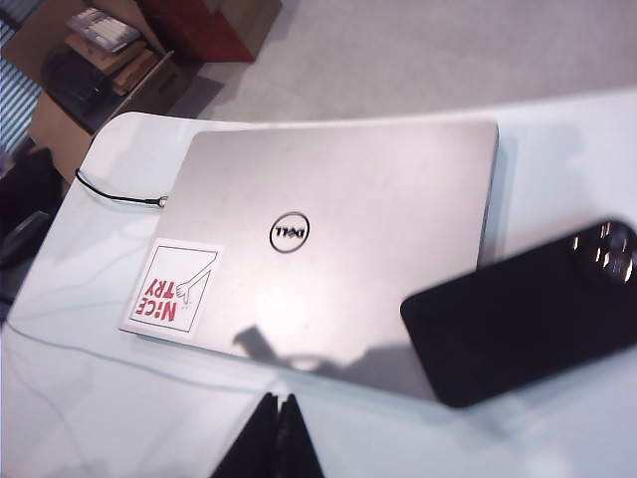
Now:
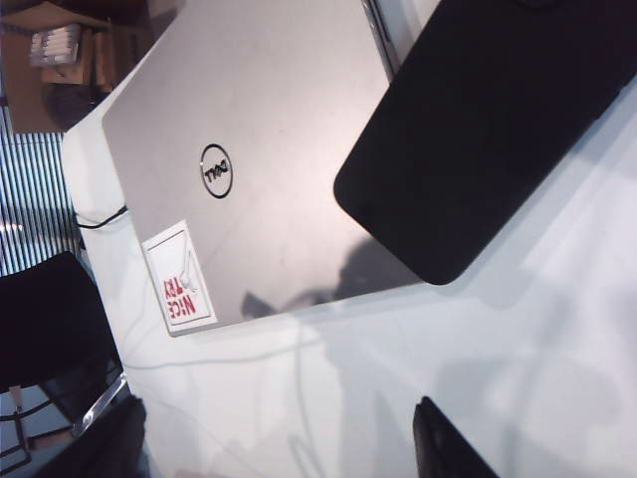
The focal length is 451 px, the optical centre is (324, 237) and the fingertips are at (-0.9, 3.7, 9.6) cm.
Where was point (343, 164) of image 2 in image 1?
[423, 292]
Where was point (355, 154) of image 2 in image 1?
[437, 291]
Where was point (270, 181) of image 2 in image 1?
[337, 268]
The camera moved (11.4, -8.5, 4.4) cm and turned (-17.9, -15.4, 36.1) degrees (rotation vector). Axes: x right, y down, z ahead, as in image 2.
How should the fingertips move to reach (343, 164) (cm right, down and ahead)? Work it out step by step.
In image 1: (423, 292)
Lens distortion: small
With the camera's turn undone = (423, 292) rotated by (17.9, 15.4, -36.1) degrees = (529, 36)
Shift in x = 529 - 343 = 186 px
Pixels from centre = 529 - 324 = 205 px
Depth = (focal length * move right - pixels from centre * move ahead) / shift = (451 * 11.4 - 205 * 4.4) / 186 = (5141.4 - 902) / 186 = 4239.4 / 186 = 22.8 cm
Right of the camera = (x - centre x) * depth / focal length = (343 - 324) * 22.8 / 451 = 1.0 cm
Down from the camera = (y - centre y) * depth / focal length = (164 - 237) * 22.8 / 451 = -3.7 cm
From the fingertips = (right, down, depth) - fingertips = (1.0, -3.7, 22.8) - (-0.9, 3.7, 9.6) = (1.9, -7.4, 13.2) cm
Would the fingertips close on that exact spot? no
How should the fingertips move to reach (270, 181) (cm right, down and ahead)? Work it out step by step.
In image 1: (337, 268)
Lens distortion: small
With the camera's turn undone = (337, 268) rotated by (17.9, 15.4, -36.1) degrees = (429, 77)
Shift in x = 429 - 270 = 159 px
Pixels from centre = 429 - 324 = 105 px
Depth = (focal length * move right - pixels from centre * move ahead) / shift = (451 * 11.4 - 105 * 4.4) / 159 = (5141.4 - 462) / 159 = 4679.4 / 159 = 29.4 cm
Right of the camera = (x - centre x) * depth / focal length = (270 - 324) * 29.4 / 451 = -3.5 cm
Down from the camera = (y - centre y) * depth / focal length = (181 - 237) * 29.4 / 451 = -3.7 cm
From the fingertips = (right, down, depth) - fingertips = (-3.5, -3.7, 29.4) - (-0.9, 3.7, 9.6) = (-2.6, -7.4, 19.8) cm
Would the fingertips close on that exact spot? no
